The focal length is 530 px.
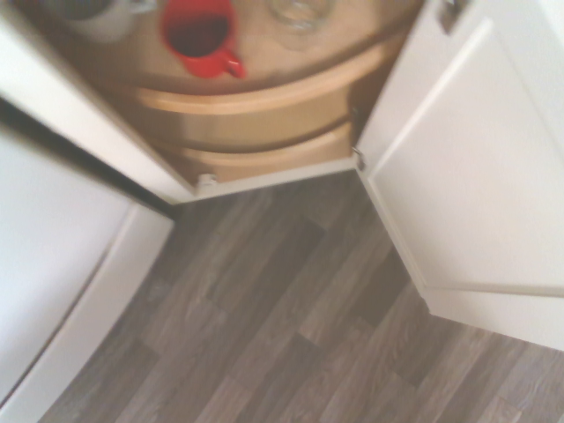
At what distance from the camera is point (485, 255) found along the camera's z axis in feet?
1.945

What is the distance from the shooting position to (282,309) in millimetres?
1081

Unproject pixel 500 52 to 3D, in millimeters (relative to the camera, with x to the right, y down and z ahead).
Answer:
(157, -112, 391)

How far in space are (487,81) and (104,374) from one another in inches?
36.92

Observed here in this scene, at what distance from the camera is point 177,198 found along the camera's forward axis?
3.221 feet

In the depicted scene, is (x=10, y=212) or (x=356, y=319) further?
(x=356, y=319)

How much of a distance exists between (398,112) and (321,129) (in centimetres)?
36.0

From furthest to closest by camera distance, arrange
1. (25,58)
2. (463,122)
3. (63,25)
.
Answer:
1. (63,25)
2. (463,122)
3. (25,58)

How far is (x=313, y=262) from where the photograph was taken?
1.090 meters

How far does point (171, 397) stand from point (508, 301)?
72.6 cm

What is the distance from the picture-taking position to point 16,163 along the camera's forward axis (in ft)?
1.703

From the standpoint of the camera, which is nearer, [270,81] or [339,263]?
[270,81]

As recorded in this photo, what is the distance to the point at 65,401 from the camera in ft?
3.514

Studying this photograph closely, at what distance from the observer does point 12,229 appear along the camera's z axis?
0.569 metres

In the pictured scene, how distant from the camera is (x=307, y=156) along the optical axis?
3.327 ft

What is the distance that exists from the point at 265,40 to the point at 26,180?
338 millimetres

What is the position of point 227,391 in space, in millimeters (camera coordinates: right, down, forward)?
(-110, 367, 1065)

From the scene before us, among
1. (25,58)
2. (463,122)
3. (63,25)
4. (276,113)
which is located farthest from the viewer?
(276,113)

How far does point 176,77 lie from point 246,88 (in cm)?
9.3

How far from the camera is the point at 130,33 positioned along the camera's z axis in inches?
27.64

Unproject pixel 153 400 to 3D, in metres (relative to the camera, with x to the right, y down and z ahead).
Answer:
(-0.256, 0.384, 1.067)

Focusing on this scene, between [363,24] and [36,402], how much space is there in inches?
30.36

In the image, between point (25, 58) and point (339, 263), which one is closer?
point (25, 58)
